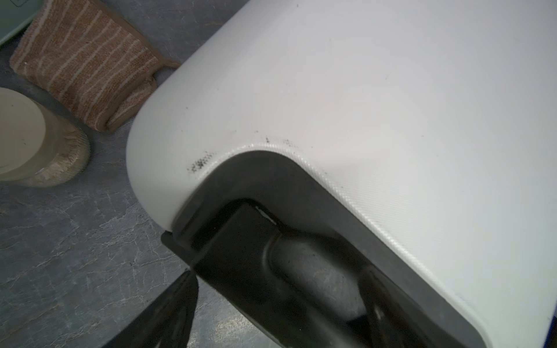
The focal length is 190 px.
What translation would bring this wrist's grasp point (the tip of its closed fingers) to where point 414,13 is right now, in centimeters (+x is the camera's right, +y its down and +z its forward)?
(6.8, -12.5, 0.0)

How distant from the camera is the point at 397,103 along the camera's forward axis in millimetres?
92

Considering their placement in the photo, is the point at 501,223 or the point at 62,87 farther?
the point at 62,87

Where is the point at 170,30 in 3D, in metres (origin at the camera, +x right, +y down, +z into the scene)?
(-0.163, -0.208, 0.297)

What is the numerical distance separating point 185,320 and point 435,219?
0.121 metres

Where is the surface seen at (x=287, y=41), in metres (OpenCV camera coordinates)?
(0.005, -0.060, 0.093)

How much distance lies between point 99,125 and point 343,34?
0.982 feet

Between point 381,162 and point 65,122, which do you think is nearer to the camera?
point 381,162

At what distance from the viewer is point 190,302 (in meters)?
0.090

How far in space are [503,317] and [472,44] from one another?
0.122 m

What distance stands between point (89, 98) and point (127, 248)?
0.183m

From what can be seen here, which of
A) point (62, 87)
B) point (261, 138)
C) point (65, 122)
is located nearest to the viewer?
point (261, 138)

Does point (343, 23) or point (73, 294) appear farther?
point (73, 294)

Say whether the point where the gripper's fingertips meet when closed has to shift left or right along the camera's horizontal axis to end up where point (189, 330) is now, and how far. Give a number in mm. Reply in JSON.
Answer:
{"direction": "left", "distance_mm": 40}

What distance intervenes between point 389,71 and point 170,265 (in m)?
0.299

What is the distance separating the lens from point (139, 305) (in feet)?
0.791

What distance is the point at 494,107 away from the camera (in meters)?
0.095

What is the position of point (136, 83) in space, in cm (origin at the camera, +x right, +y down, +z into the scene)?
(-18.8, -11.4, 25.9)

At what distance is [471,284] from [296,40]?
134 millimetres

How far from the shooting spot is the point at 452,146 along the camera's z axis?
92mm

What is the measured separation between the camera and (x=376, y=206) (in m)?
0.088

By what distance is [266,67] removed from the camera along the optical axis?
0.092 metres

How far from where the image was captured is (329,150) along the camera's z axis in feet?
0.289

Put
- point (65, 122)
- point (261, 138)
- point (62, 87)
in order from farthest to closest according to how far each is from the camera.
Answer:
1. point (62, 87)
2. point (65, 122)
3. point (261, 138)

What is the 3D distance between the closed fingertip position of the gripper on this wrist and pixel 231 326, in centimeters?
23.3

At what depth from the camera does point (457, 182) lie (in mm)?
91

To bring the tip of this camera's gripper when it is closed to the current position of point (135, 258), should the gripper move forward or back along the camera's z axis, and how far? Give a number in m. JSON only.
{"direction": "forward", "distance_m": 0.151}
